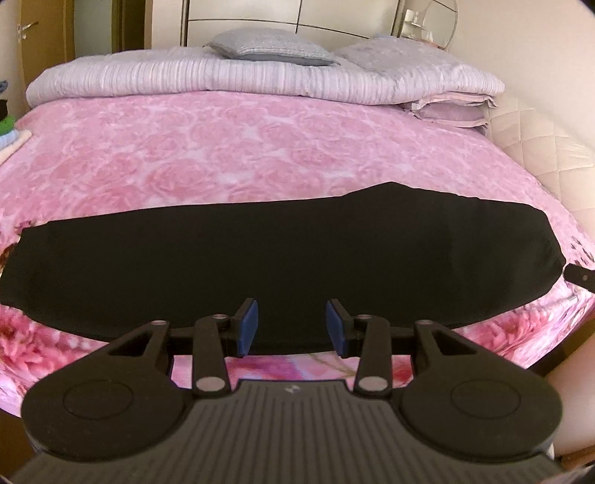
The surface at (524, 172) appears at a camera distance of 30.3 inches.
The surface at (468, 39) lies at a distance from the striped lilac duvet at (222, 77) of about 58.6 inches.
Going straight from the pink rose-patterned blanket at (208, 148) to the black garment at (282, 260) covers 12.6 inches.
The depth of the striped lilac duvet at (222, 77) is 28.8 inches.
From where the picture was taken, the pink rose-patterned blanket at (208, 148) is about 19.8 inches away.
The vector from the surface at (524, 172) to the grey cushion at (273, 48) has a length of 39.7 inches.
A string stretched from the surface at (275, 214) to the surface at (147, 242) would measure 6.4 inches.
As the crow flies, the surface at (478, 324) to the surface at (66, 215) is 23.0 inches.
